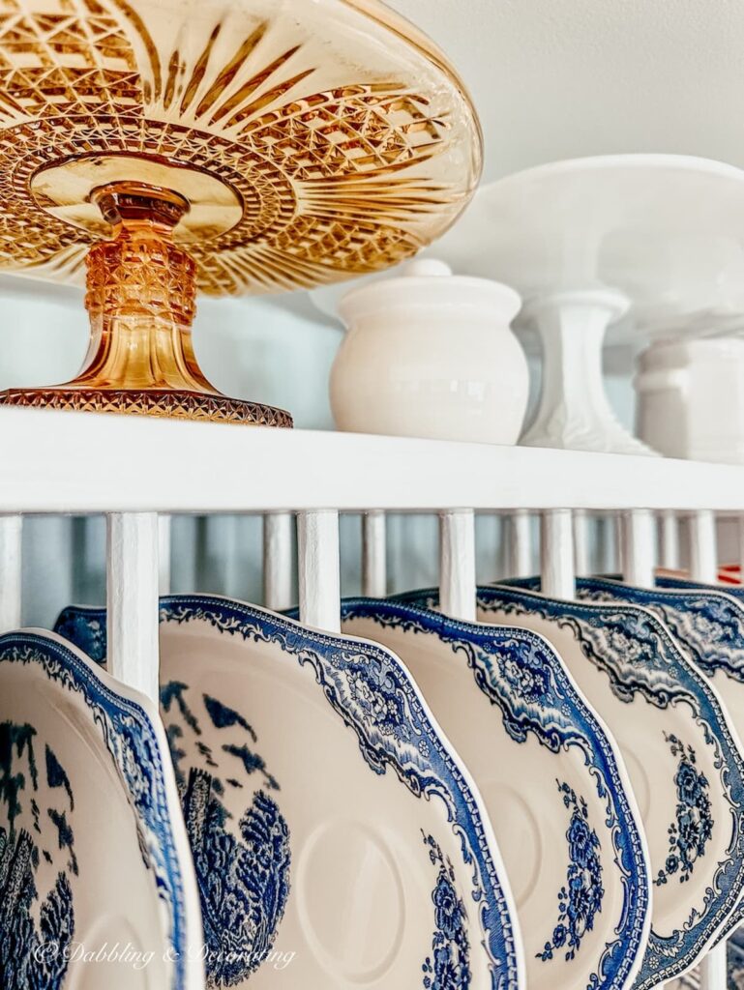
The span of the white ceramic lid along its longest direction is 4 inches.
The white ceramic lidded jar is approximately 4 inches in width.
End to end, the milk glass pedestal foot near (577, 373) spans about 4 inches.
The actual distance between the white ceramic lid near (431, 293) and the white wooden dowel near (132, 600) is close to 9 inches.
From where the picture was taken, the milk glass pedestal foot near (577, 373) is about 33 inches away.
